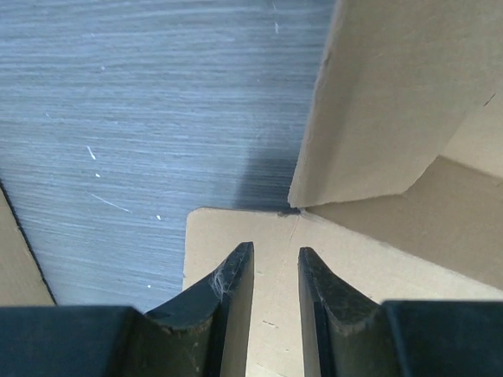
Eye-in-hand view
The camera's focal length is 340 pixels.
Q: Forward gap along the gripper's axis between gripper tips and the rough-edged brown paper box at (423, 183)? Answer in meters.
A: 0.037 m.
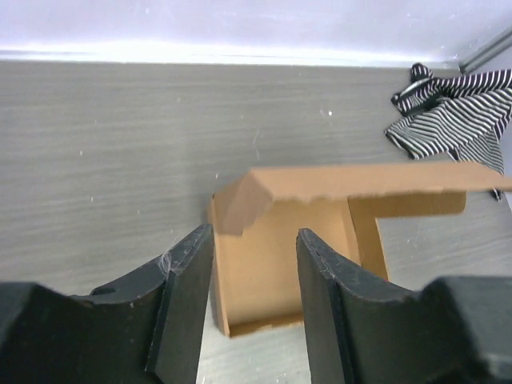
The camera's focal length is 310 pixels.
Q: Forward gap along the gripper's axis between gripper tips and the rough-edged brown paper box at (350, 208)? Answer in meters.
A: 0.251 m.
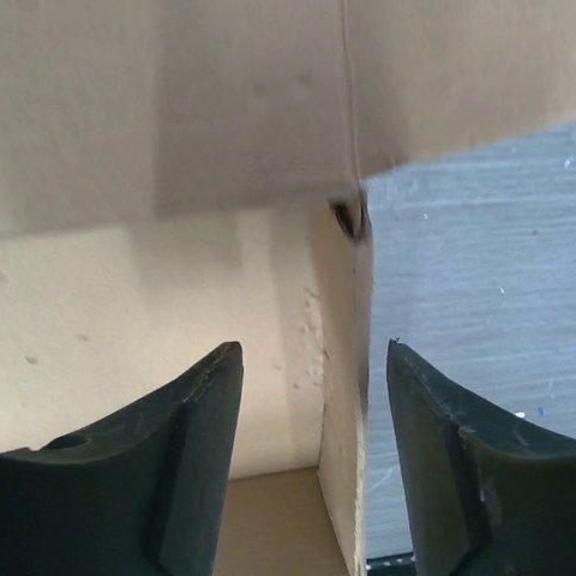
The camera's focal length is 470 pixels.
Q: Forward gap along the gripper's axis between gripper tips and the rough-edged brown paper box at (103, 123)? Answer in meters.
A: 0.040 m.
